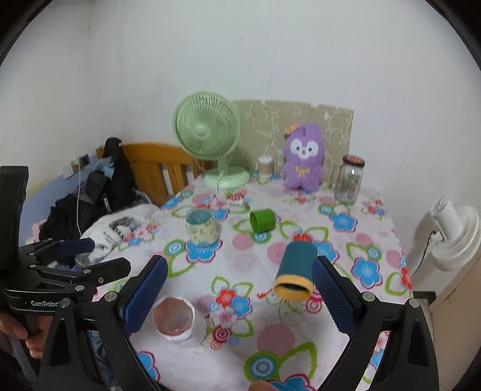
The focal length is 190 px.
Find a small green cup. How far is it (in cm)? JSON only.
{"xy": [263, 220], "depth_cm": 41.0}
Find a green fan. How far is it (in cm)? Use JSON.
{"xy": [206, 121], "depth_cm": 47.3}
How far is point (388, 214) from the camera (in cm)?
44.8
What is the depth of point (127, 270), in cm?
14.1
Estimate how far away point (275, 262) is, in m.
0.36
